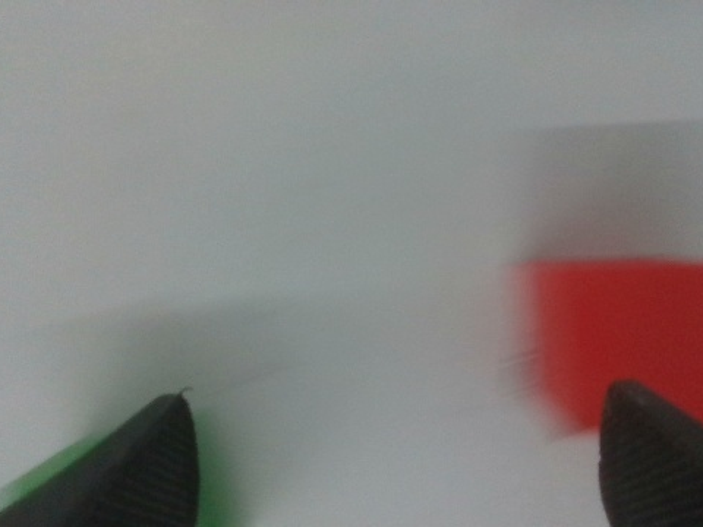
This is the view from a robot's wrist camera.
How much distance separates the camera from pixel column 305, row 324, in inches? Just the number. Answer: 9.6
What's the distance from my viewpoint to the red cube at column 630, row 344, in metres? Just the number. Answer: 0.181
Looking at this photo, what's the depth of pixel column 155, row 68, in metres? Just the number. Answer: 0.242
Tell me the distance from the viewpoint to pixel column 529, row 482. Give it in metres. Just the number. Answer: 0.243
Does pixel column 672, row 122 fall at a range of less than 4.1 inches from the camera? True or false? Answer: false
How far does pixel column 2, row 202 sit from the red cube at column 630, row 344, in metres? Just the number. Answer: 0.219
